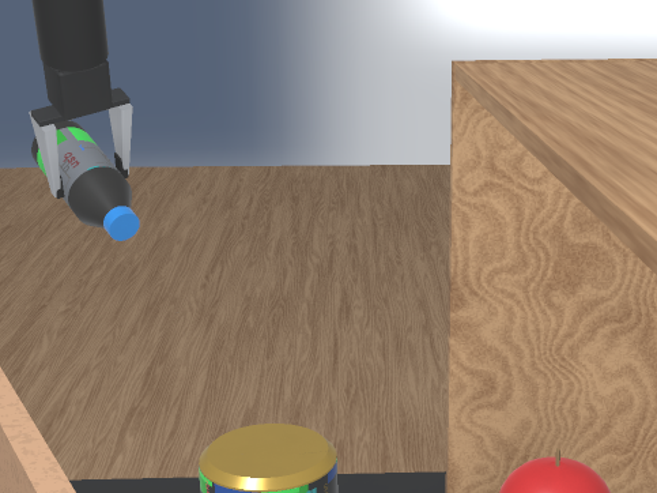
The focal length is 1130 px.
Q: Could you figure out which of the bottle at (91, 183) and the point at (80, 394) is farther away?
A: the point at (80, 394)
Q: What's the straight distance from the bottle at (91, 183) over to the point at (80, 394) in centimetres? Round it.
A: 166 centimeters
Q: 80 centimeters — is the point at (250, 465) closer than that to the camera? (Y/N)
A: Y
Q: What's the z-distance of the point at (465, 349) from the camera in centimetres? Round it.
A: 67 centimeters
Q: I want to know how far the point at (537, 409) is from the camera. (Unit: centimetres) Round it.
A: 68 centimeters
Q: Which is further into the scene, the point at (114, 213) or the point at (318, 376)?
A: the point at (318, 376)
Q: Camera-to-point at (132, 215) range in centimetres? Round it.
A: 106 centimeters
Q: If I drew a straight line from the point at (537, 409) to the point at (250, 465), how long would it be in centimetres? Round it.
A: 22 centimeters
